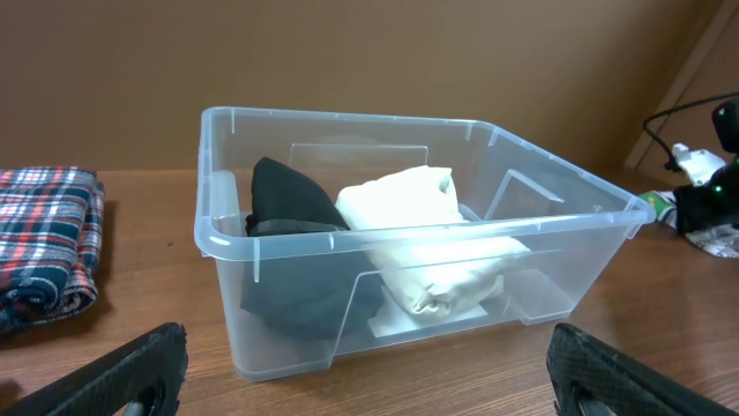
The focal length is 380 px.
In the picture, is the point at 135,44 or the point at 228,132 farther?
the point at 135,44

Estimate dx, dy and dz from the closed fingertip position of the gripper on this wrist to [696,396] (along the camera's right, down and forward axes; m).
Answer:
(0.054, -0.003, -0.035)

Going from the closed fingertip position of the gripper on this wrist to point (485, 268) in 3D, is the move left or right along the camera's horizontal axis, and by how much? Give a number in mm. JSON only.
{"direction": "right", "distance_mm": 91}

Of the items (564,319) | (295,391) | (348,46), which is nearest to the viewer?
(295,391)

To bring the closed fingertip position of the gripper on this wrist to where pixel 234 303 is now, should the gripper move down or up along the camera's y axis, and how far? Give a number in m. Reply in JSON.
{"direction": "down", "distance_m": 0.024}

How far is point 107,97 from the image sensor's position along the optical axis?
48.4cm

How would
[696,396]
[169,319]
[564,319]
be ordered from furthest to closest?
[564,319] → [169,319] → [696,396]

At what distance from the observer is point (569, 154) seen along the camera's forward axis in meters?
0.860

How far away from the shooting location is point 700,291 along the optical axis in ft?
1.594

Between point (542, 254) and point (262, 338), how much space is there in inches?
9.10

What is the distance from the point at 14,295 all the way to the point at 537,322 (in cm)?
44.5

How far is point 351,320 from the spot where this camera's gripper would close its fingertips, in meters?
0.190

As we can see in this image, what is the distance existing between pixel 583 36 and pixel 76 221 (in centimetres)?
83.2

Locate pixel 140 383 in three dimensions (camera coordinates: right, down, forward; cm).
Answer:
(-4.8, 3.6, 7.6)

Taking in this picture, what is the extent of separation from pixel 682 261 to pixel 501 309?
396 millimetres

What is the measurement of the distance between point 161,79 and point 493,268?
479 millimetres

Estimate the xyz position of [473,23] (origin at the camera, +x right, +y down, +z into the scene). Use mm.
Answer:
(167, -302, 608)

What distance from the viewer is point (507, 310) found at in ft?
1.178

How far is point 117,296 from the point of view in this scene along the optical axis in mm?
330

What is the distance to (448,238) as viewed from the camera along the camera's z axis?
248mm

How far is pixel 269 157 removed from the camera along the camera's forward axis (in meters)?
0.444

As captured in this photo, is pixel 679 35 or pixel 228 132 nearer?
pixel 228 132

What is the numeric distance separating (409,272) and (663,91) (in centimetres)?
93.8

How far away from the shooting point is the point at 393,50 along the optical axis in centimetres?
58.6

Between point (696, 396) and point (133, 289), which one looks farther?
point (133, 289)

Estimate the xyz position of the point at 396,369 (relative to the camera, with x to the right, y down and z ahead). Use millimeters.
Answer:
(21, 132, 307)

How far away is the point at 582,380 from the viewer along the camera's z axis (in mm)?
81
